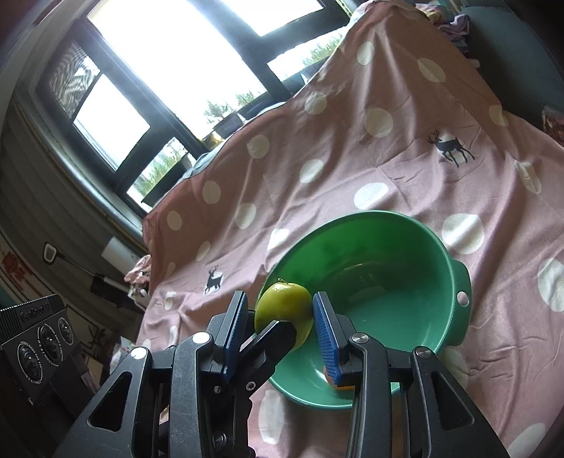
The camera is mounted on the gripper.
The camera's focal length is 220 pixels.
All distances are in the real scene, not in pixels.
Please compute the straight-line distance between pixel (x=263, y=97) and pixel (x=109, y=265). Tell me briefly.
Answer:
About 1566 mm.
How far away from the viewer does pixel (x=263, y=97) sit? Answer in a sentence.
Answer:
Pixel (x=263, y=97) sits about 1029 mm away.
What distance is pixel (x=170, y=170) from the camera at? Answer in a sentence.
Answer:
It's roughly 1232 mm from the lens.
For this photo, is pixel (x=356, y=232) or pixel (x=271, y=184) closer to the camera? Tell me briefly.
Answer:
Looks like pixel (x=356, y=232).
